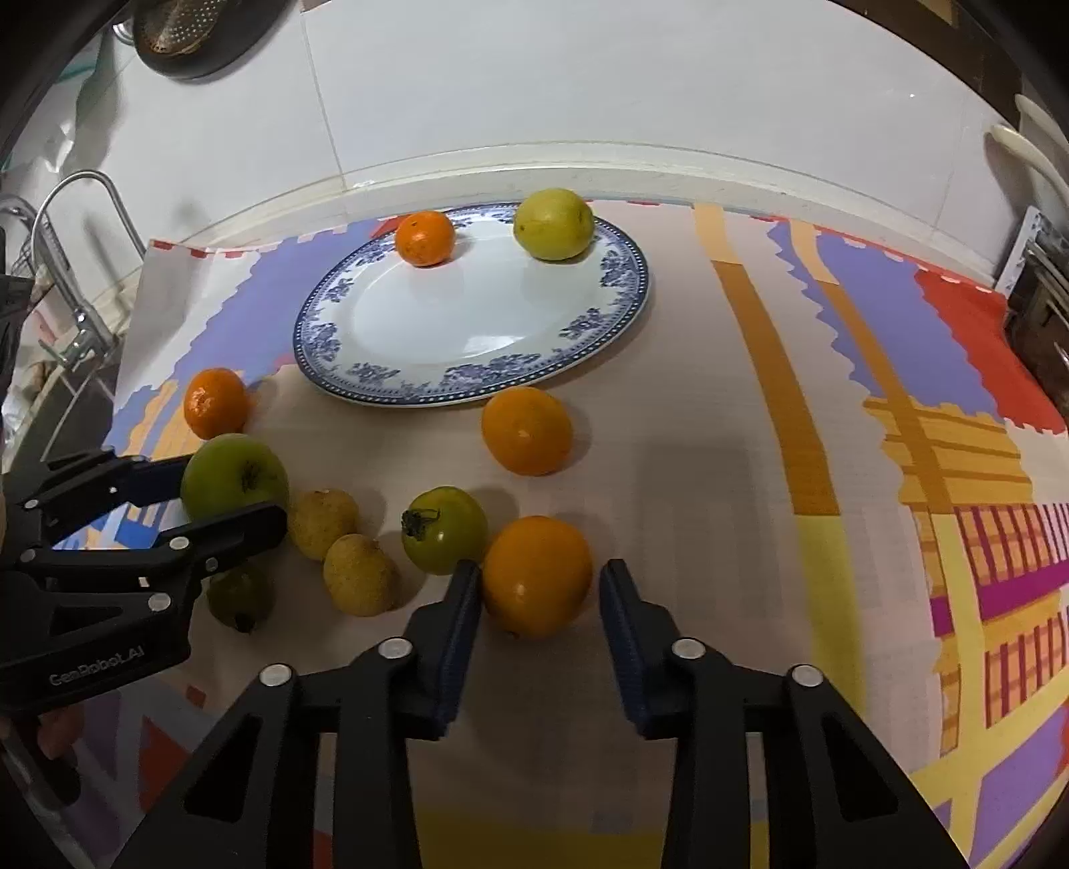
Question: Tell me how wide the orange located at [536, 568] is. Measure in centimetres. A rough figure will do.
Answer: 3 cm

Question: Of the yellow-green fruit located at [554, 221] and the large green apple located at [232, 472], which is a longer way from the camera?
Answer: the yellow-green fruit

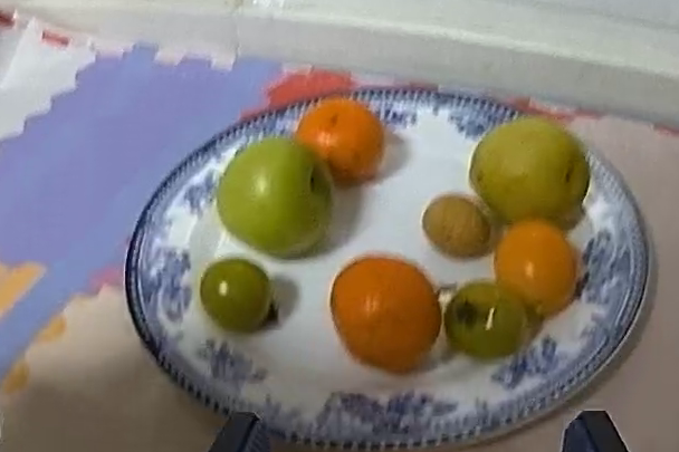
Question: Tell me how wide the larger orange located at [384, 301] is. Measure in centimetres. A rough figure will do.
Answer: 4 cm

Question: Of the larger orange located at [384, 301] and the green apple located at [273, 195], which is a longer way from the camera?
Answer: the green apple

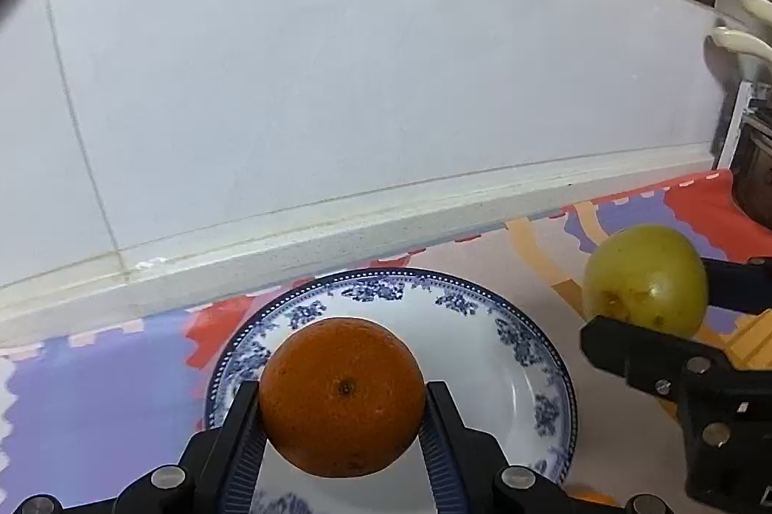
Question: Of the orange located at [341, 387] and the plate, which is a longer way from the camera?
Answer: the plate

